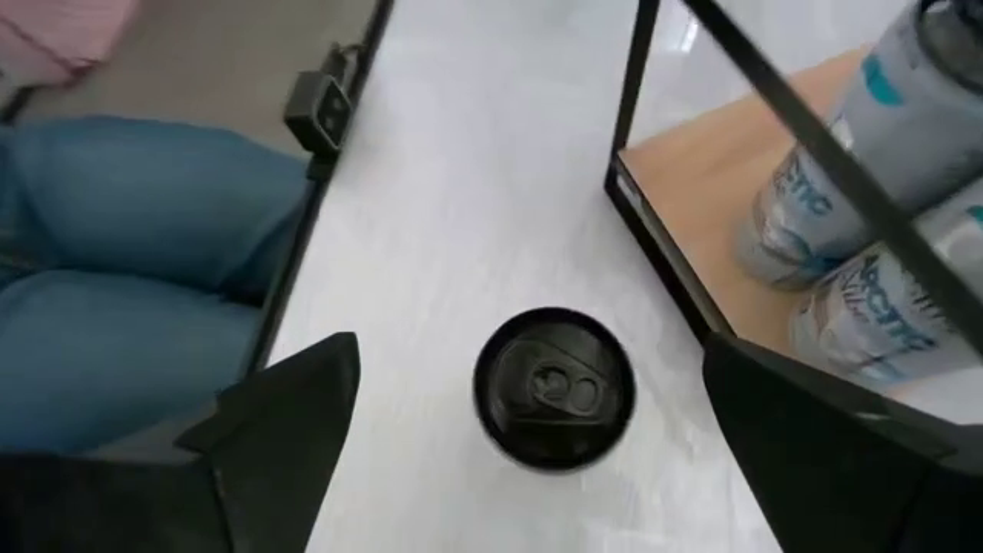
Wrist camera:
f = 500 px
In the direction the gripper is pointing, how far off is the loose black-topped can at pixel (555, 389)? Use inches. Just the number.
1.8
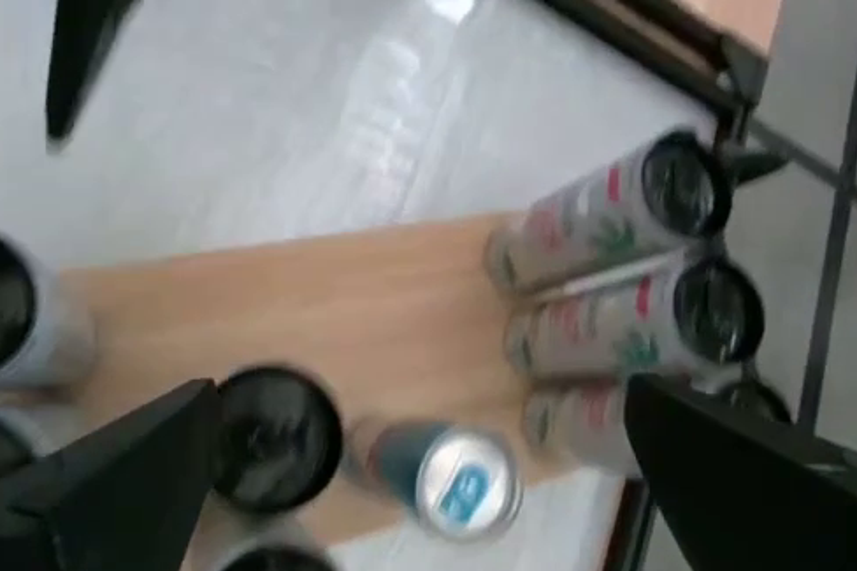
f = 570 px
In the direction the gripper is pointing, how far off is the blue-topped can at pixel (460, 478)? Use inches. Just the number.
4.4
